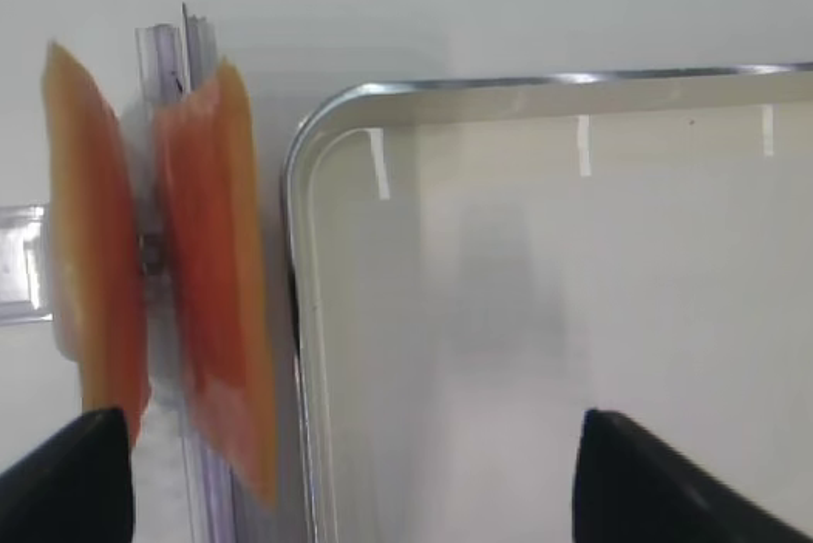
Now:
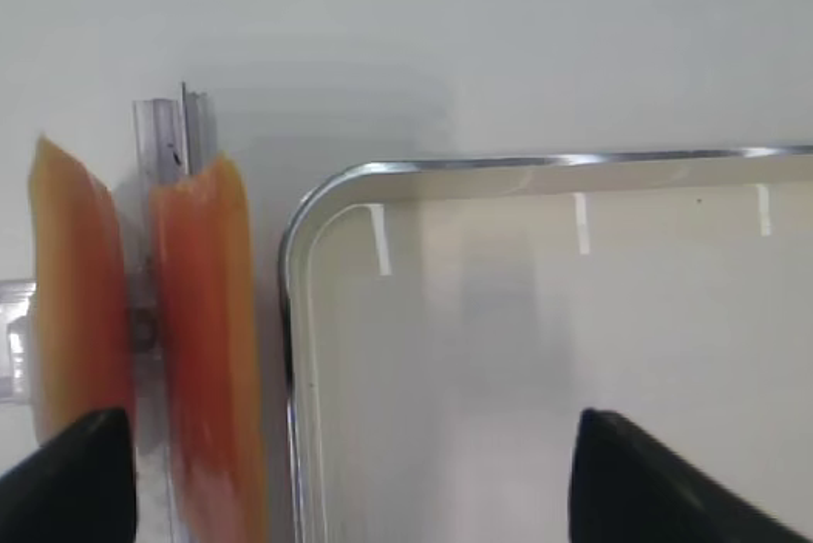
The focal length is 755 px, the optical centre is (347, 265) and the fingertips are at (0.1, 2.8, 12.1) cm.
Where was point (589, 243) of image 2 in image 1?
[590, 165]
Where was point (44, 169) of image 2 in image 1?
[56, 75]
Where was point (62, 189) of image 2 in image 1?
[74, 94]
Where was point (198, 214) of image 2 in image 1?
[202, 127]
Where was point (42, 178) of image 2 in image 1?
[55, 85]
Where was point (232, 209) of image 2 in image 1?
[236, 114]
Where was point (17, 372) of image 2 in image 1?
[36, 292]
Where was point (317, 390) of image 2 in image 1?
[320, 312]
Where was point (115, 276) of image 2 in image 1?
[123, 198]
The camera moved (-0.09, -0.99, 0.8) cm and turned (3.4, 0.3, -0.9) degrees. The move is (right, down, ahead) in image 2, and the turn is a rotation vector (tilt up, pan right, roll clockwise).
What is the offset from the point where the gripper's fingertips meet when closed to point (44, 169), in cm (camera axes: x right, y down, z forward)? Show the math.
Match in image 1: (56, 75)
Lens distortion: small
Without the rotation = (56, 75) rotated by (-3.4, -0.3, 0.9) degrees = (58, 117)
Shift in y = 117 - 169 = -52 px
Pixels from centre = 117 - 265 = -148 px
Depth = (focal length * move down - pixels from centre * move ahead) / shift = (755 * (-0.99) - (-148) * 0.8) / (-52) = (-747.45 - (-118.4)) / (-52) = -629.05 / (-52) = 12.1 cm
Right of the camera = (x - centre x) * depth / focal length = (44 - 347) * 12.1 / 755 = -4.9 cm
Down from the camera = (y - centre y) * depth / focal length = (169 - 265) * 12.1 / 755 = -1.5 cm
From the fingertips = (right, down, depth) - fingertips = (-4.9, -1.5, 12.1) - (0.1, 2.8, 12.1) = (-5.0, -4.3, 0.0) cm
Between the fingers? no
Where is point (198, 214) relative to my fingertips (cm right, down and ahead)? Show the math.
Match in image 1: (202, 127)
Lens distortion: small
Without the rotation = (202, 127) rotated by (-3.4, -0.3, 0.9) degrees = (201, 170)
Shift in y = 170 - 214 = -44 px
Pixels from centre = 170 - 265 = -95 px
Depth = (focal length * move down - pixels from centre * move ahead) / shift = (755 * (-0.99) - (-95) * 0.8) / (-44) = (-747.45 - (-76)) / (-44) = -671.45 / (-44) = 15.3 cm
Right of the camera = (x - centre x) * depth / focal length = (198 - 347) * 15.3 / 755 = -3.0 cm
Down from the camera = (y - centre y) * depth / focal length = (214 - 265) * 15.3 / 755 = -1.0 cm
From the fingertips = (right, down, depth) - fingertips = (-3.0, -1.0, 15.3) - (0.1, 2.8, 12.1) = (-3.1, -3.8, 3.2) cm
Between the fingers? no
